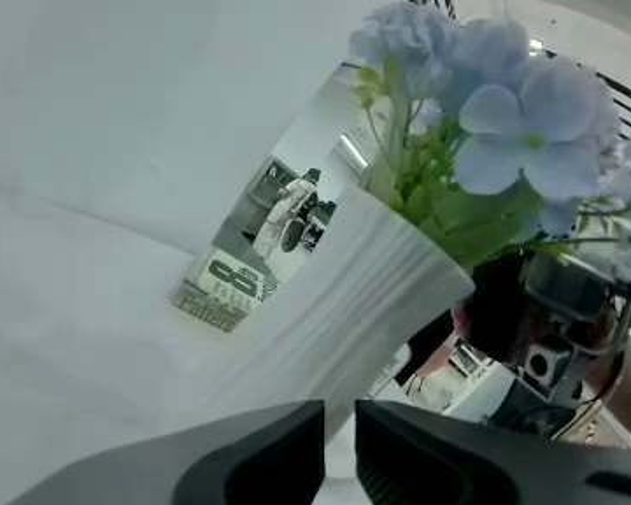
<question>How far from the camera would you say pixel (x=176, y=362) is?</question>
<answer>Around 254 millimetres.</answer>
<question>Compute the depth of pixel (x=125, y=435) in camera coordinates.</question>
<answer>Around 154 millimetres.</answer>
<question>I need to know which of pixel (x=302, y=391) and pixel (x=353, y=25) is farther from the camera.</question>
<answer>Pixel (x=353, y=25).</answer>
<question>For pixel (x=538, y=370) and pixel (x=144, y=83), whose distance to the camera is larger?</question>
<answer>Pixel (x=144, y=83).</answer>
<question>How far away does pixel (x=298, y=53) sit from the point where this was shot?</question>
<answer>Around 410 millimetres.</answer>
